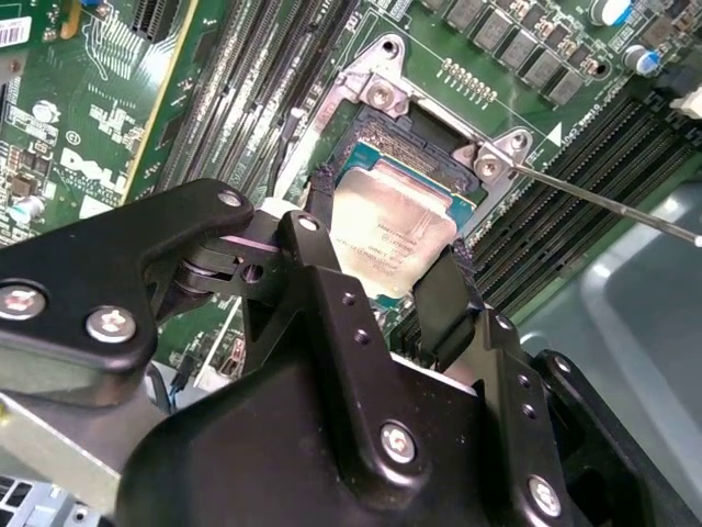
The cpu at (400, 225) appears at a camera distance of fourteen centimetres.
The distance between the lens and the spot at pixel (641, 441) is thirteen centimetres.
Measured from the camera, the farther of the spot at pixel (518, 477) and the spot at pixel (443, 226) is the spot at pixel (443, 226).
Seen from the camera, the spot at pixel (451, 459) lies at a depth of seven centimetres.
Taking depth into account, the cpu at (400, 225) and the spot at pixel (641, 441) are ten centimetres apart.
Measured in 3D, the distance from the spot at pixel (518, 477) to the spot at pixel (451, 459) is one centimetre.
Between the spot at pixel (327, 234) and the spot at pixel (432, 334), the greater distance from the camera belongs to the spot at pixel (432, 334).
